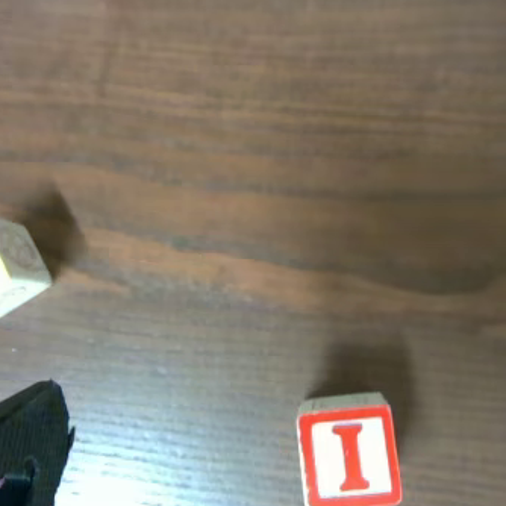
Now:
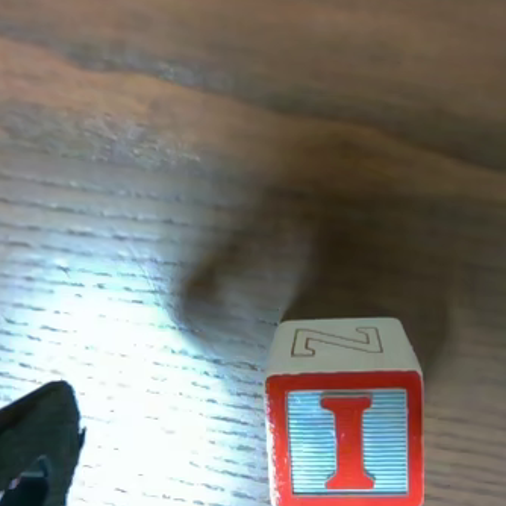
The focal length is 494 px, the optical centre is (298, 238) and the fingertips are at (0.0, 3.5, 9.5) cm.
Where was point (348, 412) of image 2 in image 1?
[349, 437]
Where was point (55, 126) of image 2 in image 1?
[161, 285]
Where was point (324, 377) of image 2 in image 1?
[333, 414]
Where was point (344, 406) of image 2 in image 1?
[346, 433]
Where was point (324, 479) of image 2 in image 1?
[338, 484]
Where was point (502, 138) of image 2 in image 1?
[428, 275]
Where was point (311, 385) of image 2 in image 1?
[325, 420]
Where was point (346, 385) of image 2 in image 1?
[346, 419]
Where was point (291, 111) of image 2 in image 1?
[303, 267]
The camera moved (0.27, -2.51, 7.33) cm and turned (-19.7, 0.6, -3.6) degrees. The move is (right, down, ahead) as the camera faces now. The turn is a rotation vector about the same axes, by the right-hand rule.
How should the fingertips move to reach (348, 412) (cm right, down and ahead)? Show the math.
Same point in image 1: (349, 437)
Lens distortion: small
With the camera's turn undone = (349, 437) rotated by (19.7, -0.6, 3.6) degrees = (334, 260)
Parallax in y = 260 - 412 = -152 px
Pixels from centre = 260 - 238 = 22 px
Depth = (focal length * move down - pixels from centre * move ahead) / parallax = (494 * (-2.51) - 22 * 7.33) / (-152) = (-1239.94 - 161.26) / (-152) = -1401.2 / (-152) = 9.2 cm
Right of the camera = (x - centre x) * depth / focal length = (348 - 298) * 9.2 / 494 = 0.9 cm
Down from the camera = (y - centre y) * depth / focal length = (412 - 238) * 9.2 / 494 = 3.2 cm
From the fingertips = (right, down, depth) - fingertips = (0.9, 3.2, 9.2) - (0.0, 3.5, 9.5) = (0.9, -0.3, -0.3) cm
Would closing now pinch that exact spot? yes
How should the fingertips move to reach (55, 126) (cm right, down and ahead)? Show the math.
Same point in image 1: (161, 285)
Lens distortion: small
With the camera's turn undone = (161, 285) rotated by (19.7, -0.6, 3.6) degrees = (154, 103)
Parallax in x = 154 - 55 = 99 px
Pixels from centre = 154 - 298 = -144 px
Depth = (focal length * move right - pixels from centre * move ahead) / parallax = (494 * 0.27 - (-144) * 7.33) / 99 = (133.38 - (-1055.52)) / 99 = 1188.9 / 99 = 12.0 cm
Right of the camera = (x - centre x) * depth / focal length = (55 - 298) * 12.0 / 494 = -5.9 cm
Down from the camera = (y - centre y) * depth / focal length = (126 - 238) * 12.0 / 494 = -2.7 cm
From the fingertips = (right, down, depth) - fingertips = (-5.9, -2.7, 12.0) - (0.0, 3.5, 9.5) = (-5.9, -6.2, 2.5) cm
Would closing now pinch that exact spot? no
